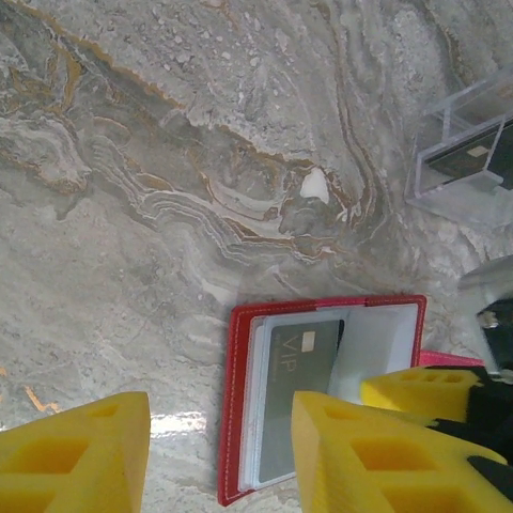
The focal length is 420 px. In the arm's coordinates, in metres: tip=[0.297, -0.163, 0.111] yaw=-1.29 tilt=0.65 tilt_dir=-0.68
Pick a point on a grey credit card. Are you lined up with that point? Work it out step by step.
Grey credit card: at (302, 350)
Spot straight below the gripper: (97, 322)
Offset right in the image ≈ 0.108 m
Offset up in the image ≈ -0.028 m
Image right, in the arm's axes = (cos(yaw), sin(yaw)) = (cos(-1.29), sin(-1.29)) = (0.277, -0.961)
Image up, in the arm's axes = (-sin(yaw), cos(yaw)) = (0.961, 0.277)
Move = offset right × image right + offset up × image up = 0.108 × (0.277, -0.961) + (-0.028) × (0.961, 0.277) = (0.003, -0.112) m
Goal = tip + move = (0.297, -0.163) + (0.003, -0.112) = (0.300, -0.275) m
Length of the move = √(0.003² + (-0.112)²) = 0.112 m
Lined up (within 0.02 m)? 0.112 ≥ 0.02, so no
